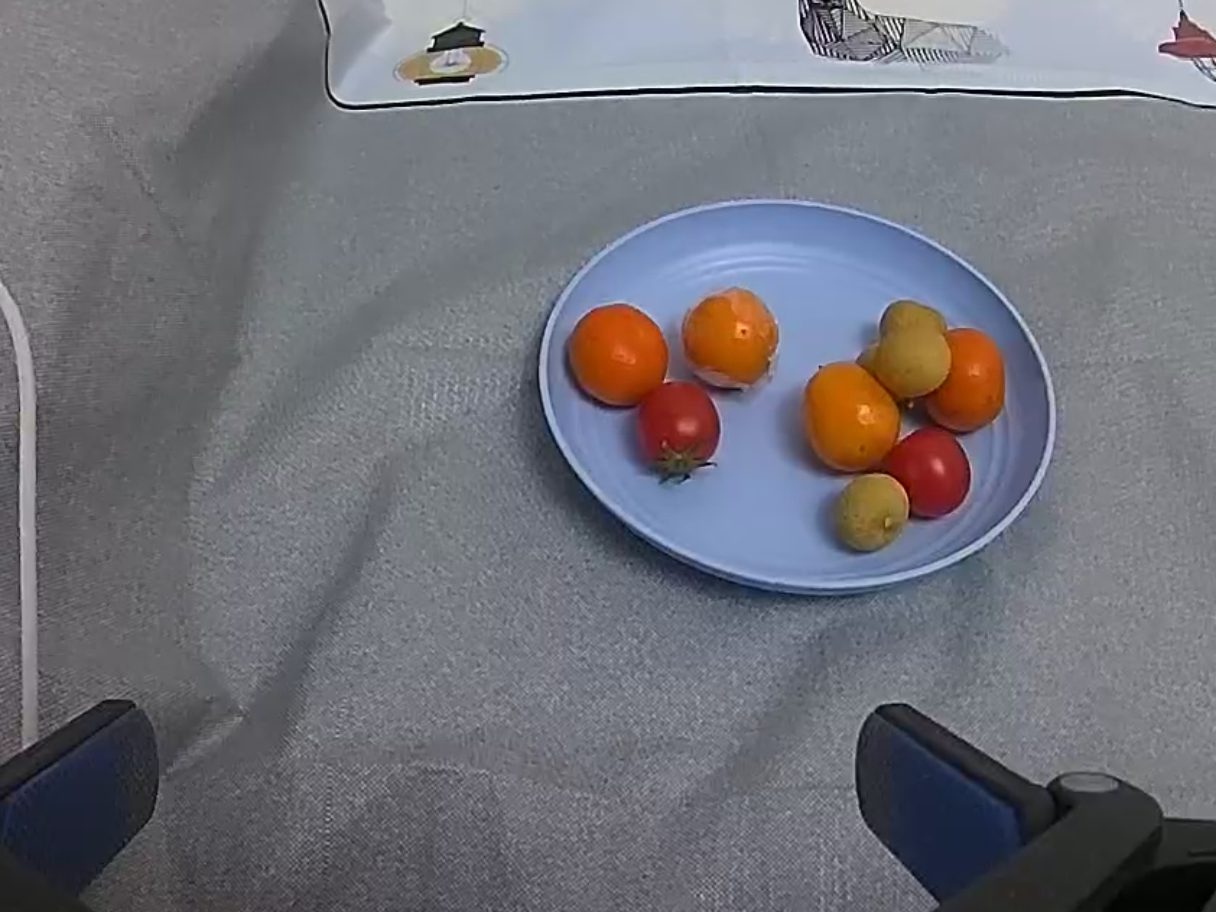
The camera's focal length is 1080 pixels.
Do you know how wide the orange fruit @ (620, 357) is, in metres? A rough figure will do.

0.04 m

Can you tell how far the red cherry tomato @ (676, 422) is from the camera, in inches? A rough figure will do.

15 in

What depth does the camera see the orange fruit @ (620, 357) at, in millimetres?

395 mm

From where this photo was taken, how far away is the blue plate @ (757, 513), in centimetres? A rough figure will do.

37 cm

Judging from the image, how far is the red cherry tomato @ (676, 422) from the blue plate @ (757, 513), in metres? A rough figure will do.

0.04 m

